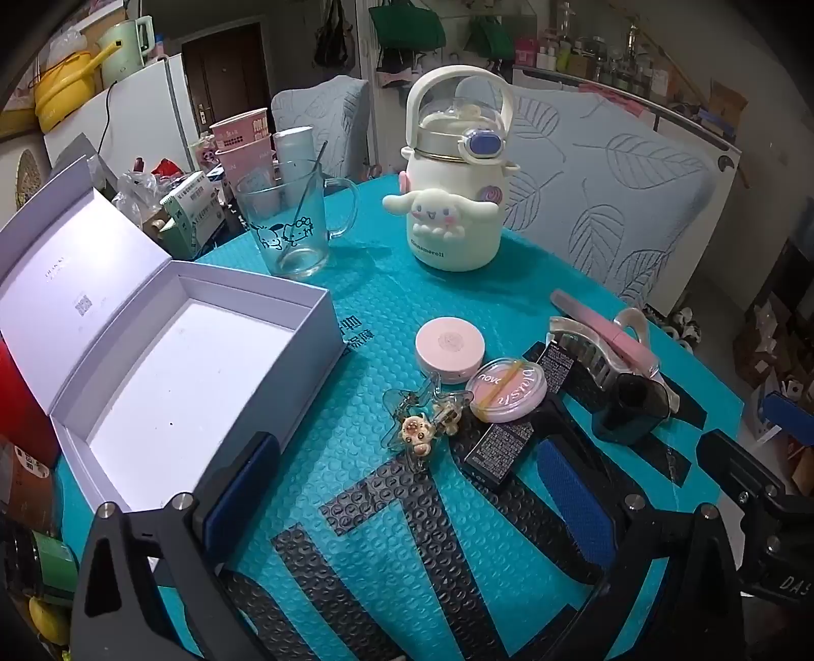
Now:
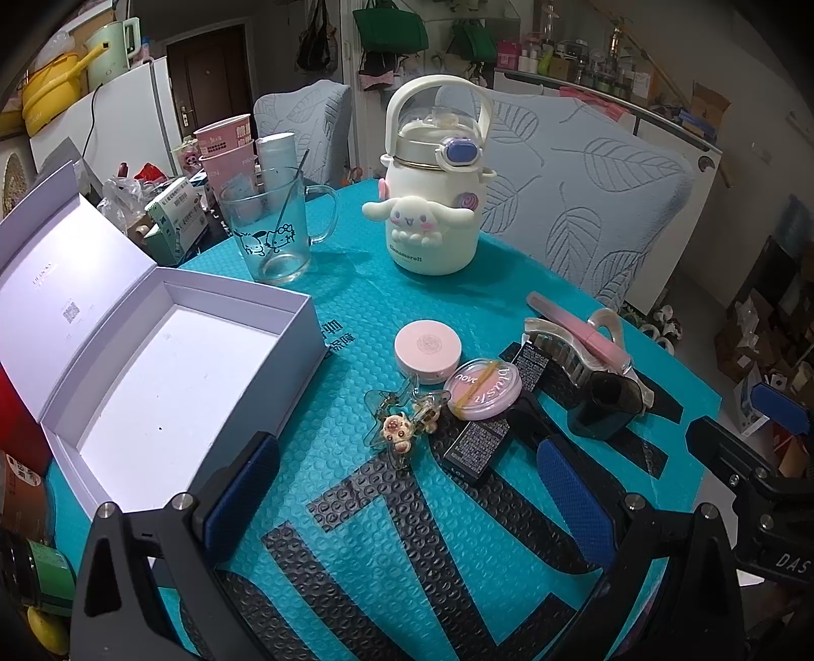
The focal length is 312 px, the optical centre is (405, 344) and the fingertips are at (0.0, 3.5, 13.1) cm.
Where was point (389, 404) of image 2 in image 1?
[409, 405]
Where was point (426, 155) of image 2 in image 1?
[448, 147]
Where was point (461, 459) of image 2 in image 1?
[482, 463]
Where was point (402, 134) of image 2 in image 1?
[423, 125]
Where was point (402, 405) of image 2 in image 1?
[422, 405]
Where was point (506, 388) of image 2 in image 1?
[531, 389]
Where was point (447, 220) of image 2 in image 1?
[471, 214]
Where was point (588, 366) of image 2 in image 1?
[614, 368]
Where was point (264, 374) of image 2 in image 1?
[278, 370]
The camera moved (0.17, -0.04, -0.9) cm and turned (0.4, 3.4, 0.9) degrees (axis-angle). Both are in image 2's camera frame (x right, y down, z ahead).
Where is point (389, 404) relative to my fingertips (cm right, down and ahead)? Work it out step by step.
Match in image 1: (409, 405)
Lens distortion: small
With the camera's turn undone = (409, 405) rotated by (-0.4, -3.4, -0.9) degrees = (391, 407)
Disparity in y = 407 - 404 = 3 px, too small to triangulate
Depth ≈ 19.2 cm
Right of the camera = (x - centre x) · depth / focal length = (389 - 405) · 19.2 / 312 = -1.0 cm
Down from the camera = (y - centre y) · depth / focal length = (404 - 344) · 19.2 / 312 = 3.7 cm
From the fingertips = (right, down, depth) - fingertips = (-1.0, 3.7, 19.2) - (0.0, 3.5, 13.1) = (-1.0, 0.2, 6.1) cm
Between the fingers? no
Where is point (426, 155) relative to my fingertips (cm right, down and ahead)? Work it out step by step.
Match in image 1: (448, 147)
Lens distortion: too large to triangulate
Depth ≈ 21.7 cm
Right of the camera ≈ 1.6 cm
Down from the camera ≈ -15.1 cm
From the fingertips = (right, down, depth) - fingertips = (1.6, -15.1, 21.7) - (0.0, 3.5, 13.1) = (1.6, -18.6, 8.6) cm
Between the fingers? no
